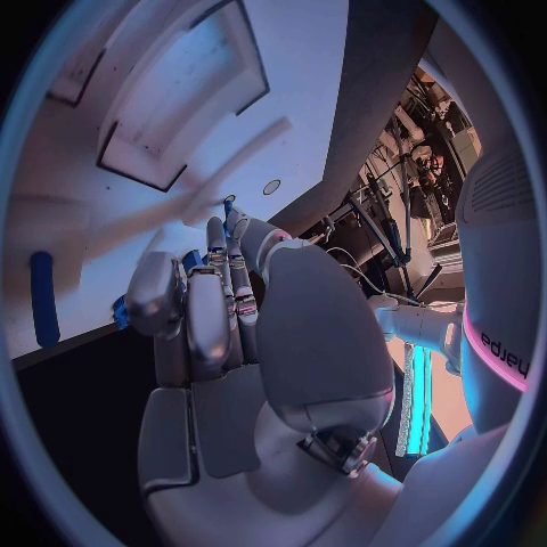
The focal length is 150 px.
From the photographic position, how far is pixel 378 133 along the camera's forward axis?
180mm

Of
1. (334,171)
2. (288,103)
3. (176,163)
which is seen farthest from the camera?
(334,171)

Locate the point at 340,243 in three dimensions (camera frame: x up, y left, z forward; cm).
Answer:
(25.2, -76.7, 153.3)

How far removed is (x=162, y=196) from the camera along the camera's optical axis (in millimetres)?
88

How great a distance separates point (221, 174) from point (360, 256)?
166.8 centimetres

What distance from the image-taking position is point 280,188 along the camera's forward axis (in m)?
0.181

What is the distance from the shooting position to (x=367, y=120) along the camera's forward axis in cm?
13.8

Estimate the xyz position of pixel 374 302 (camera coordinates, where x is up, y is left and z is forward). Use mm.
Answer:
(-77, -338, 420)

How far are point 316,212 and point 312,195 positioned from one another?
161mm

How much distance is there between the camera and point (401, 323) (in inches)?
13.40

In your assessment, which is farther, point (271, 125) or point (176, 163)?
point (271, 125)

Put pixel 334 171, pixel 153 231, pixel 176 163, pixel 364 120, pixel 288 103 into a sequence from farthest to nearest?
pixel 334 171, pixel 364 120, pixel 153 231, pixel 288 103, pixel 176 163

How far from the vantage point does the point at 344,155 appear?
202 mm

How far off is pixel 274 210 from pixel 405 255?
0.686 m

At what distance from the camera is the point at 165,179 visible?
0.062m

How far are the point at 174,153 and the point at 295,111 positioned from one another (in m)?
0.088

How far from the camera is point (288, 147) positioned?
12.3 centimetres

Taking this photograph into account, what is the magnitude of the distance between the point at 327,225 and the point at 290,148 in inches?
51.44

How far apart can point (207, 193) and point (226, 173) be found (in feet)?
0.065

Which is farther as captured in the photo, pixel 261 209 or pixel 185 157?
pixel 261 209

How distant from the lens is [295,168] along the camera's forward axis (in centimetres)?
16.0

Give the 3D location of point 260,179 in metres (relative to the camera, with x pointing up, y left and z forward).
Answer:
(0.071, 0.008, 0.136)

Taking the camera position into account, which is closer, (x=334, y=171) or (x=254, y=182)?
(x=254, y=182)
